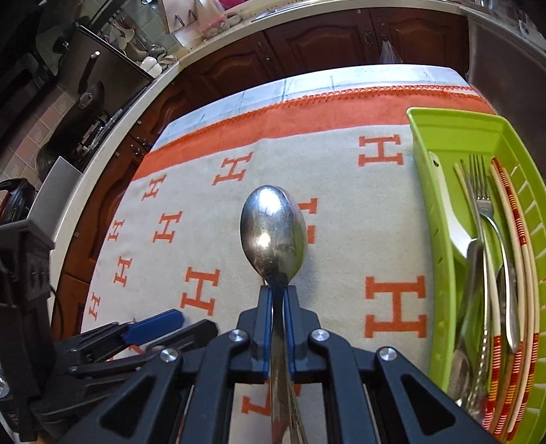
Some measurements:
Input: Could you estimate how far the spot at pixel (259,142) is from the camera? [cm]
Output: The camera is 27.4 centimetres from the spot at pixel (259,142).
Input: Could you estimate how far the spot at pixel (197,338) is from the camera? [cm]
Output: The camera is 12.5 centimetres from the spot at pixel (197,338).
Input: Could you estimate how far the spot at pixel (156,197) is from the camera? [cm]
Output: The camera is 32.1 centimetres from the spot at pixel (156,197).
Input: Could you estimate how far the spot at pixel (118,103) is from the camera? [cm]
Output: The camera is 69.0 centimetres from the spot at pixel (118,103).
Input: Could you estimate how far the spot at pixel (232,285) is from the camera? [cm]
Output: The camera is 18.8 centimetres from the spot at pixel (232,285).
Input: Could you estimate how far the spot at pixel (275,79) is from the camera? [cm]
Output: The camera is 71.7 centimetres from the spot at pixel (275,79).
